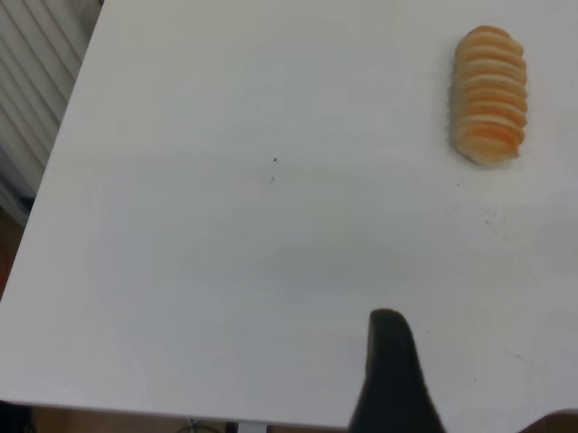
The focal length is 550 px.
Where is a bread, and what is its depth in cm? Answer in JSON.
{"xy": [489, 95], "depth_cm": 48.4}
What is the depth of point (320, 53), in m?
0.57
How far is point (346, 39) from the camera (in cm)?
57.7
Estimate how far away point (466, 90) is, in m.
0.50
